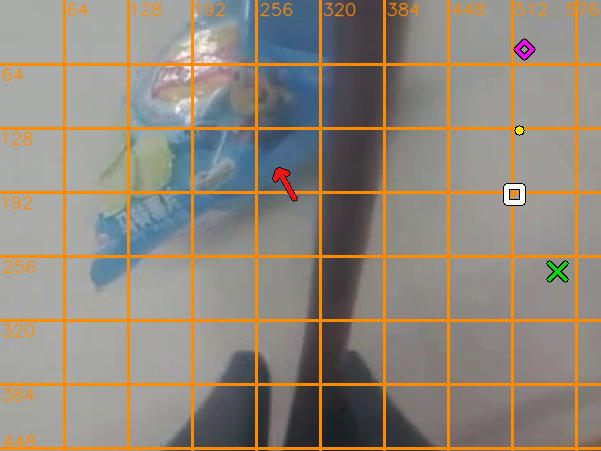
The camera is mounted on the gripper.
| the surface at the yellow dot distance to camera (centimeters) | 26.8 |
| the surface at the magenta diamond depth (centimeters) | 27.4 |
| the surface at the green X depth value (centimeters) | 25.2 |
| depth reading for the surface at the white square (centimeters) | 26.4 |
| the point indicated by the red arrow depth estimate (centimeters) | 25.4 |
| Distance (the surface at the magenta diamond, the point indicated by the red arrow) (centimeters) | 10.5 |
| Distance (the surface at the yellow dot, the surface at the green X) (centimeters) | 5.4 |
